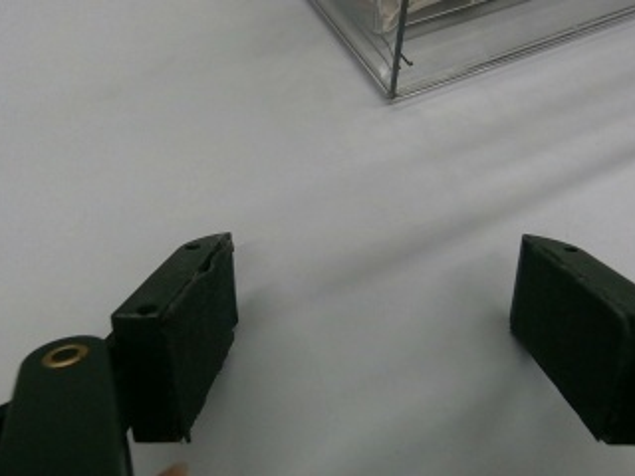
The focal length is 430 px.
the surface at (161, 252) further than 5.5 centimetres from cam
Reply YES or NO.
YES

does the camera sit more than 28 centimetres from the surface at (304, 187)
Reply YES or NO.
NO

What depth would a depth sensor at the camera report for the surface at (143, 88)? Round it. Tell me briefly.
Roughly 15 centimetres from the viewpoint.

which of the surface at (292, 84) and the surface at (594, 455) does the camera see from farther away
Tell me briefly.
Farther: the surface at (292, 84)

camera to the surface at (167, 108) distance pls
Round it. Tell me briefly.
Estimated at 15 centimetres.

